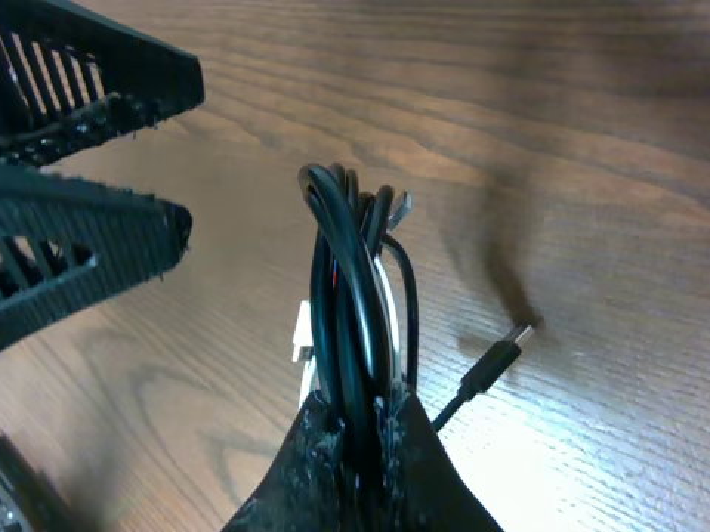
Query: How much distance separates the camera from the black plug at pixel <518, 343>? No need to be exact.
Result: Estimated at 23 centimeters.
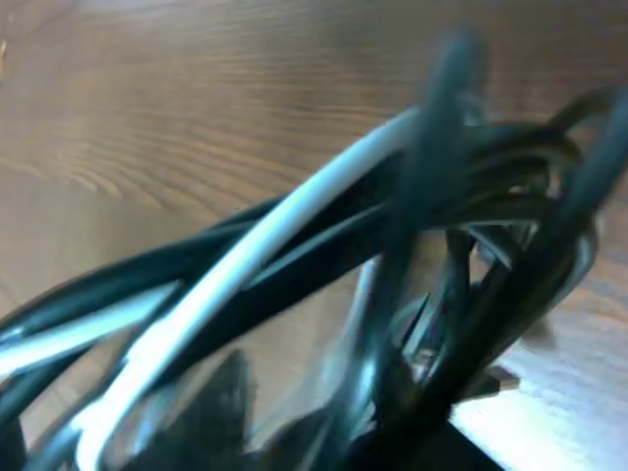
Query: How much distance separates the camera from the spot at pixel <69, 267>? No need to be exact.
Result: Estimated at 50 centimeters.
